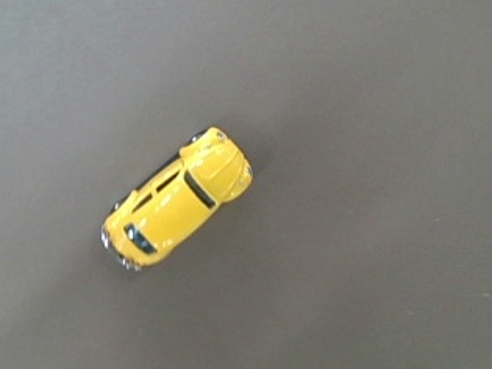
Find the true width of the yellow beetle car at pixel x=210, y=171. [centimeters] 4.8
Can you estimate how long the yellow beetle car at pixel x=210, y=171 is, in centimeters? 10.8
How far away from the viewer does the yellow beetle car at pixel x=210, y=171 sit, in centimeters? 39.4
